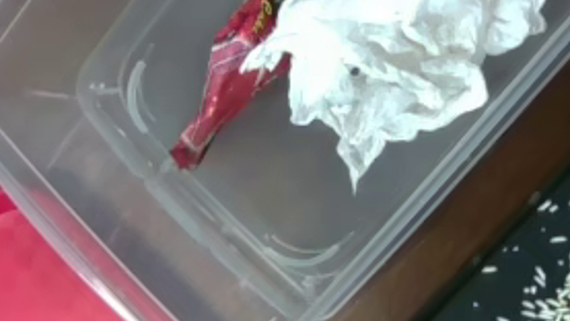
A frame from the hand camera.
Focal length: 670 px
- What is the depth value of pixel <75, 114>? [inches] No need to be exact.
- 14 inches
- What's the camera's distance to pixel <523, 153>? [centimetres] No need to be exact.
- 31 centimetres
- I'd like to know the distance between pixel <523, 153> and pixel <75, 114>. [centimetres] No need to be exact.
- 23 centimetres
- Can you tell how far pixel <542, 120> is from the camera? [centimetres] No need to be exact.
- 31 centimetres
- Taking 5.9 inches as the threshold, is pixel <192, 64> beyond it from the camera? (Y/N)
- Y
